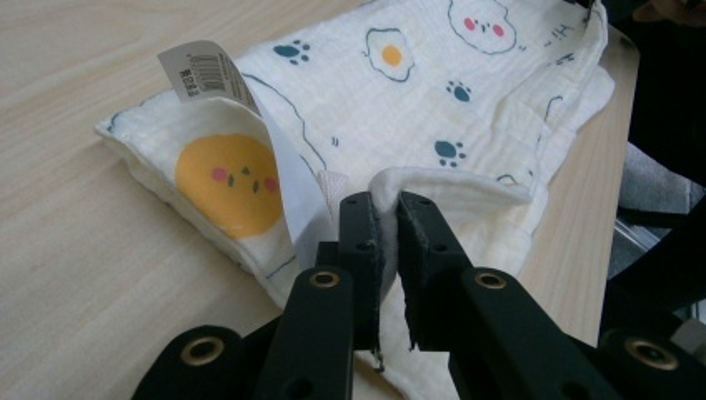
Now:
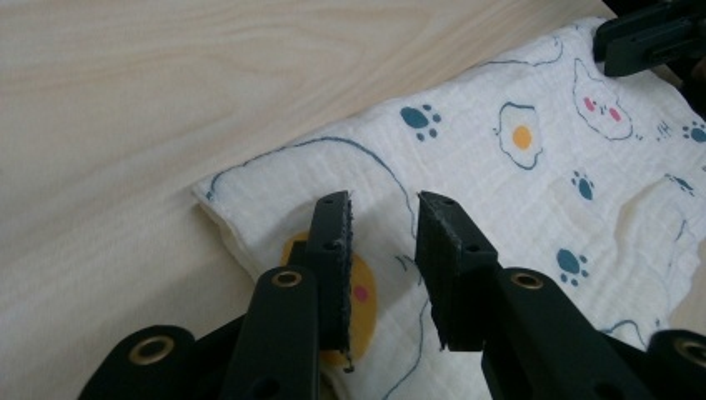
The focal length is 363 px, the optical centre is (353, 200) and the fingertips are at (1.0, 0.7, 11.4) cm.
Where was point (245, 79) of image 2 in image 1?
[147, 16]
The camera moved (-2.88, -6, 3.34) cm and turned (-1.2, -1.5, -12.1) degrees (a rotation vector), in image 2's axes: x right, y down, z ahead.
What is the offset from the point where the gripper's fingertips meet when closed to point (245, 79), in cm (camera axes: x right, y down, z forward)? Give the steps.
Same point in image 1: (147, 16)
Lens distortion: small
Corrected for the turn = (147, 16) rotated by (1.2, 1.5, 12.1) degrees = (201, -29)
Disparity in y = -29 - 79 = -108 px
Pixels from centre = -29 - 200 = -229 px
Depth = (focal length * move down - pixels from centre * move ahead) / disparity = (363 * (-6) - (-229) * 3.34) / (-108) = (-2178 - (-764.86)) / (-108) = -1413.14 / (-108) = 13.1 cm
Right of the camera = (x - centre x) * depth / focal length = (245 - 353) * 13.1 / 363 = -3.9 cm
Down from the camera = (y - centre y) * depth / focal length = (79 - 200) * 13.1 / 363 = -4.4 cm
From the fingertips = (right, down, depth) - fingertips = (-3.9, -4.4, 13.1) - (1.0, 0.7, 11.4) = (-4.9, -5.1, 1.7) cm
Would the fingertips close on that exact spot? no
